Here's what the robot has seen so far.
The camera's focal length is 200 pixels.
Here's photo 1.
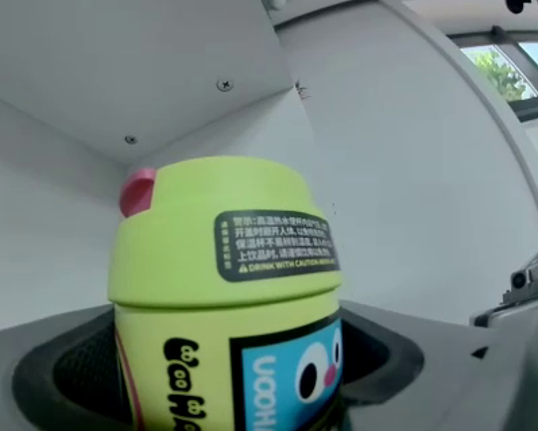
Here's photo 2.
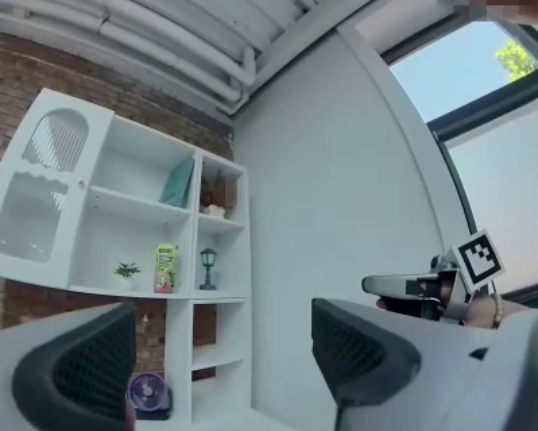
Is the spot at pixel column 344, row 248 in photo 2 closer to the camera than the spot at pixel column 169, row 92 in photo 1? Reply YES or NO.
NO
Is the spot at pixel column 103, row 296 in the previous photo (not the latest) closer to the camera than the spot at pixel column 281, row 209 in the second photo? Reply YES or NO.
YES
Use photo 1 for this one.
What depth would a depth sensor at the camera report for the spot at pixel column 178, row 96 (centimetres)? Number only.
15.4
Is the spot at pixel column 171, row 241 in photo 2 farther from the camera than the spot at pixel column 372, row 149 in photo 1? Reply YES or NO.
YES
